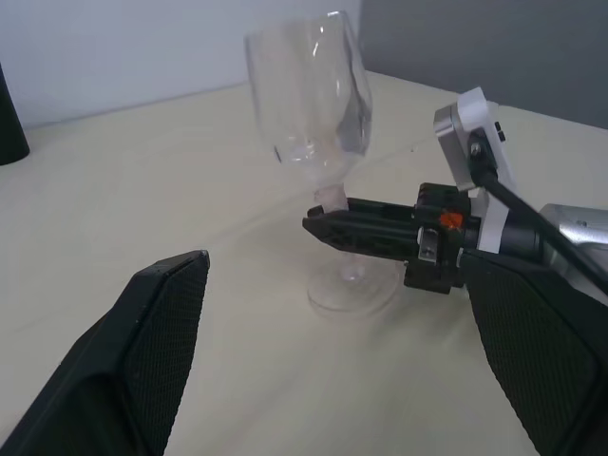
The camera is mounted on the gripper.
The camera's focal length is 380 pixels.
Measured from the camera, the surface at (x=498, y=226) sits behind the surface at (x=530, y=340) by 5 inches.
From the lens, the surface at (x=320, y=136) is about 8 inches away.
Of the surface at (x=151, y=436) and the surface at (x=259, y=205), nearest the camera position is the surface at (x=151, y=436).
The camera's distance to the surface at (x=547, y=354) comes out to 3 inches.
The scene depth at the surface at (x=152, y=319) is 3 inches.
